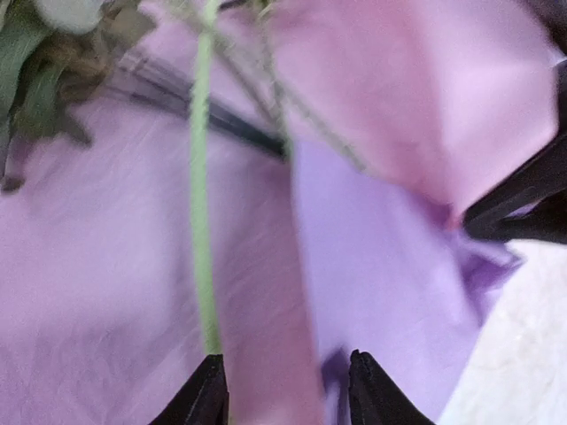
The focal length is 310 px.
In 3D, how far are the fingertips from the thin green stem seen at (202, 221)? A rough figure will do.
Around 8 cm to the thin green stem seen at (202, 221).
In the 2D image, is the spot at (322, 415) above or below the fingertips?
In the 2D image, the spot at (322, 415) is below the fingertips.
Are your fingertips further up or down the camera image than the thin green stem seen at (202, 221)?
In the camera image, the fingertips appear further down.
